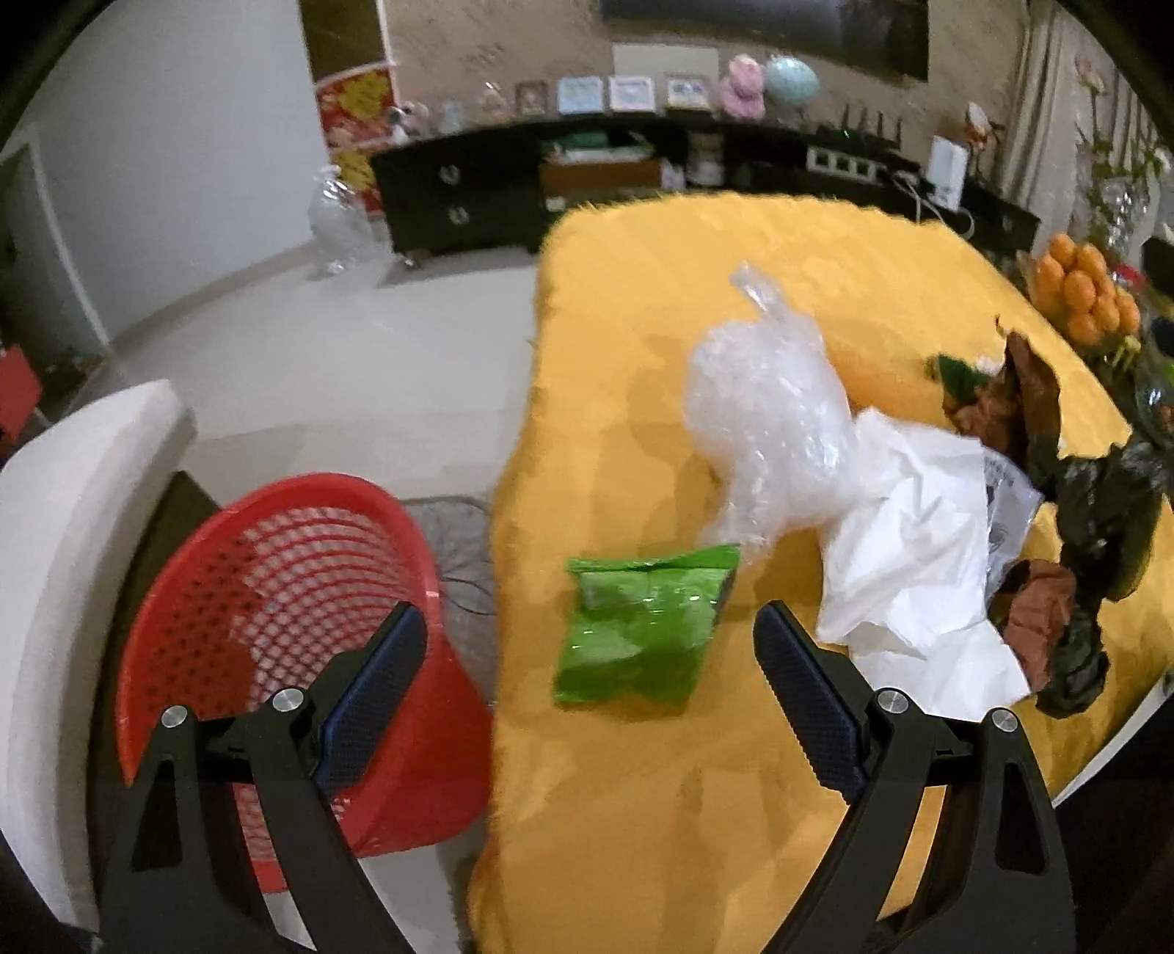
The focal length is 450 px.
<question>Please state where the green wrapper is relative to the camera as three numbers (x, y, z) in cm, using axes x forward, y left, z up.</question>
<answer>(14.4, -1.8, -4.5)</answer>
